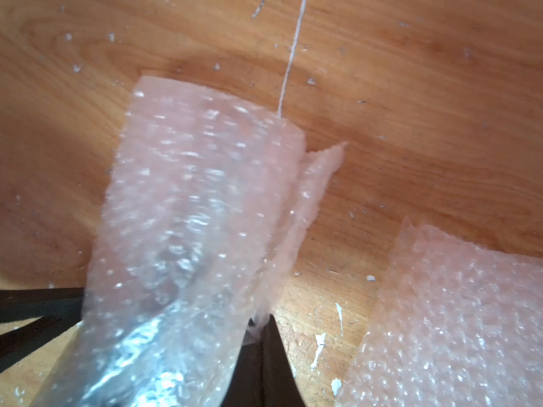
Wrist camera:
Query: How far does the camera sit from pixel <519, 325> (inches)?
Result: Roughly 5.2 inches
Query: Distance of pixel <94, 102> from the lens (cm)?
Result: Roughly 13.3 centimetres
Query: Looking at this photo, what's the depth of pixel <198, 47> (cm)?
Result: Roughly 13.0 centimetres
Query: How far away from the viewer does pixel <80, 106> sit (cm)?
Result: Roughly 13.3 centimetres
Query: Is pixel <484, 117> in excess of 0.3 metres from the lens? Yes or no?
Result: No
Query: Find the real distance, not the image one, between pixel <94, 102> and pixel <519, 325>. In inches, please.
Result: Roughly 10.7 inches
